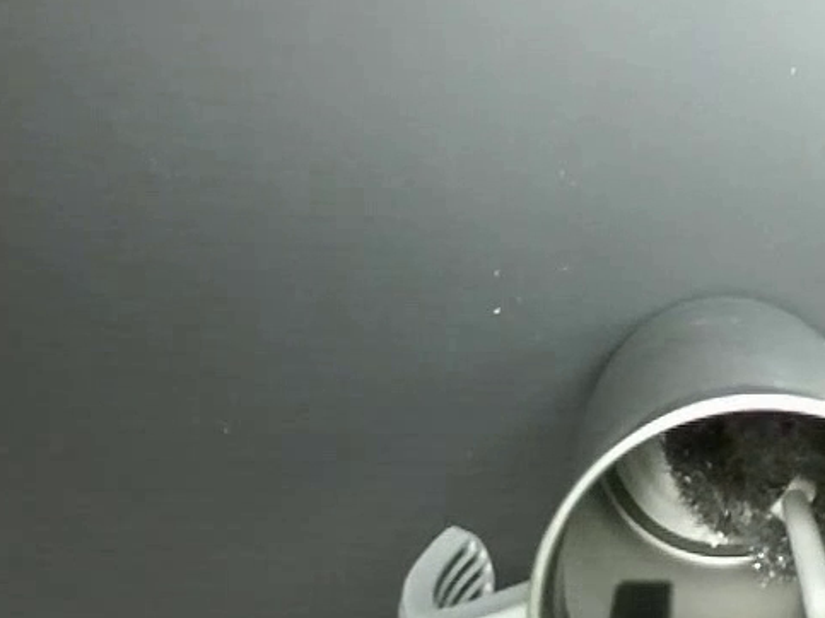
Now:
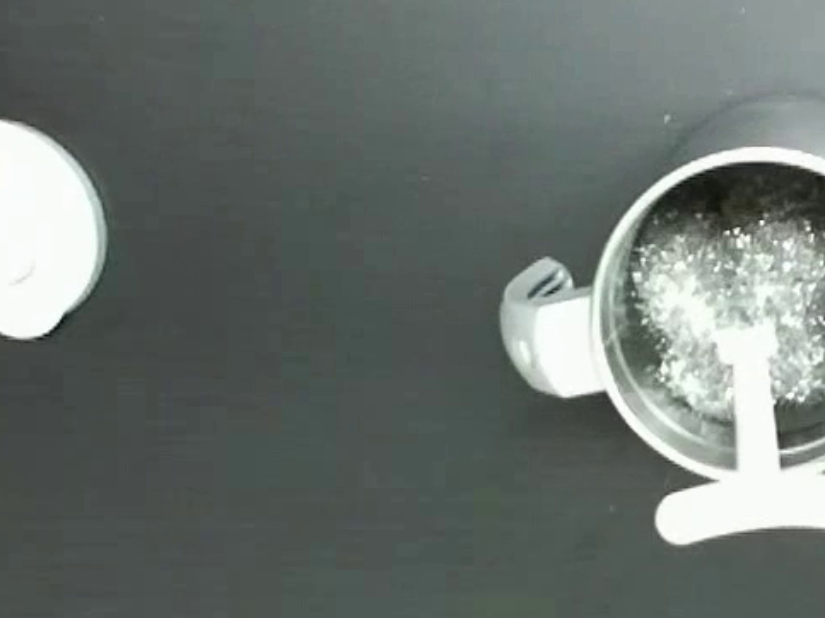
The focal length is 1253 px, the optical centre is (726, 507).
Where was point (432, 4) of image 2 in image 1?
[214, 246]
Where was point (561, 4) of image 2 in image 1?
[365, 224]
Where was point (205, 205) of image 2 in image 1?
out of view
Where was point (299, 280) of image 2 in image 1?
[97, 588]
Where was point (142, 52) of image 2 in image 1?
out of view
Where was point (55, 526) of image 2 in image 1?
out of view
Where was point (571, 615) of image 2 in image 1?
out of view
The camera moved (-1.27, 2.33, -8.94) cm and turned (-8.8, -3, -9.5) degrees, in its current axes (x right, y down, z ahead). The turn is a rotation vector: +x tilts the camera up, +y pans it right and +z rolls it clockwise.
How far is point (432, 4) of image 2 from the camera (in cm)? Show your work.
Same point in image 1: (214, 246)
Lens distortion: small
Without the rotation = (214, 246) rotated by (8.8, 3, 9.5) degrees = (333, -35)
Shift in x = 333 - 432 = -99 px
Pixels from centre = 333 - 726 = -393 px
Depth = (focal length * move right - pixels from centre * move ahead) / shift = (1253 * (-1.27) - (-393) * (-8.94)) / (-99) = (-1591.31 - 3513.42) / (-99) = -5104.73 / (-99) = 51.6 cm
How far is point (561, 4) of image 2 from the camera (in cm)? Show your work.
Same point in image 1: (365, 224)
Lens distortion: small
Without the rotation = (365, 224) rotated by (8.8, 3, 9.5) degrees = (488, -35)
Shift in x = 488 - 561 = -73 px
Pixels from centre = 488 - 726 = -238 px
Depth = (focal length * move right - pixels from centre * move ahead) / shift = (1253 * (-1.27) - (-238) * (-8.94)) / (-73) = (-1591.31 - 2127.72) / (-73) = -3719.03 / (-73) = 50.9 cm
